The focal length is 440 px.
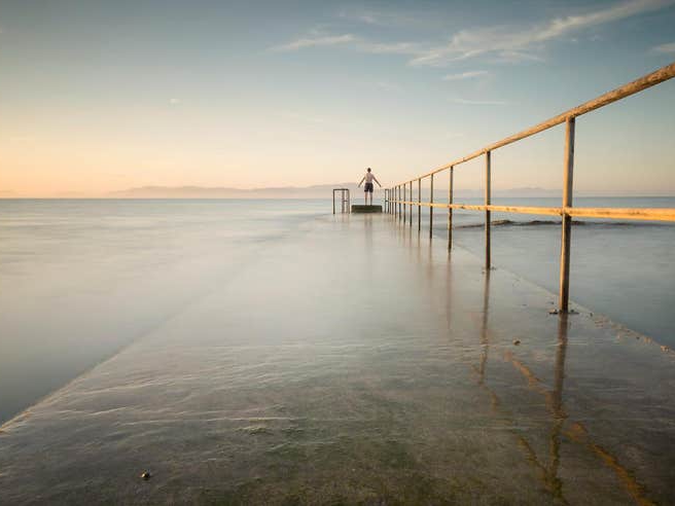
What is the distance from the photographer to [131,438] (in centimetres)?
160

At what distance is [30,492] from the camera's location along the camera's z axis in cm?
134

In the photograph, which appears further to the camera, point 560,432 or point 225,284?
point 225,284

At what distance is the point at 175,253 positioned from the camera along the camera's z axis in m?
9.36

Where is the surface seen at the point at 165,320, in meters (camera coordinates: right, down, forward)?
(-1.42, 0.56, 3.74)

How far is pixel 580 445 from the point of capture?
1.40m

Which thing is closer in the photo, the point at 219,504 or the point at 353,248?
the point at 219,504

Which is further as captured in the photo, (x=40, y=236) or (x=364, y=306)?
(x=40, y=236)

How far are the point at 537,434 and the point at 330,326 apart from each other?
1.71 meters

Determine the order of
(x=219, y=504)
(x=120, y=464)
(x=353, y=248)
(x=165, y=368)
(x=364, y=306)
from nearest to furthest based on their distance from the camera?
1. (x=219, y=504)
2. (x=120, y=464)
3. (x=165, y=368)
4. (x=364, y=306)
5. (x=353, y=248)

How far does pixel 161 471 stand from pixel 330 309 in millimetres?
2203

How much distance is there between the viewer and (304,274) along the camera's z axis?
5273mm

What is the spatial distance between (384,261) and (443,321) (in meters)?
3.11

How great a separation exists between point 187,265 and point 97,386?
530 cm

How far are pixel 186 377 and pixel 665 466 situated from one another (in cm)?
196

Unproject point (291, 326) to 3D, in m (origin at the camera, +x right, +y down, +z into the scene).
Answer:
(-0.31, 0.51, 3.05)

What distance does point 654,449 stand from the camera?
137 centimetres

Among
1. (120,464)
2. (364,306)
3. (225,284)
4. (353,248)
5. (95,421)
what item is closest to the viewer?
(120,464)

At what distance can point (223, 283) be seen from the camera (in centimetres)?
506

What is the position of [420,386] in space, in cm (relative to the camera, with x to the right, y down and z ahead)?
(38, 60, 193)

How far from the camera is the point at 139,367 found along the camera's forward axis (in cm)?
237

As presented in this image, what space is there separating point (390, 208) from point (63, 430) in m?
26.5

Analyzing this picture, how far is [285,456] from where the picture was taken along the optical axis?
1.42m
